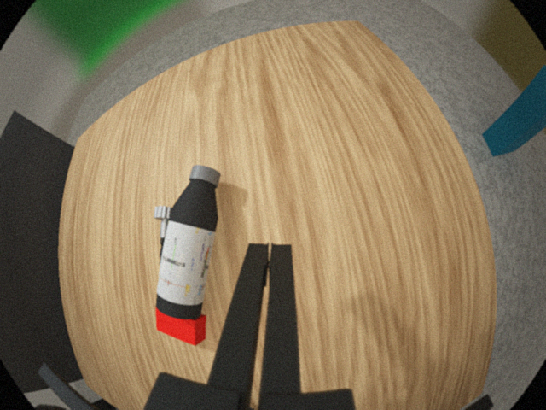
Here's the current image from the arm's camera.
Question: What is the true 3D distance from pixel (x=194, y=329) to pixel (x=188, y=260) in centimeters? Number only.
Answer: 7.0

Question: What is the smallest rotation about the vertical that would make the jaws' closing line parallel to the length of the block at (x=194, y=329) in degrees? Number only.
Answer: 2

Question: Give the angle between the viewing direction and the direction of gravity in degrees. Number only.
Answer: 18

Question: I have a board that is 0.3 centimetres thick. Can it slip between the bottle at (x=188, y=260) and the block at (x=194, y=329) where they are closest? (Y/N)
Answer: Y

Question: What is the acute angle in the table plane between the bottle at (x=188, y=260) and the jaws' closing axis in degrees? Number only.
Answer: 81

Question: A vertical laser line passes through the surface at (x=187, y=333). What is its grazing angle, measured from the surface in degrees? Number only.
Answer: 90

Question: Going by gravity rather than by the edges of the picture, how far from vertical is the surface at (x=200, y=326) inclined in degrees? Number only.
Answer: 0

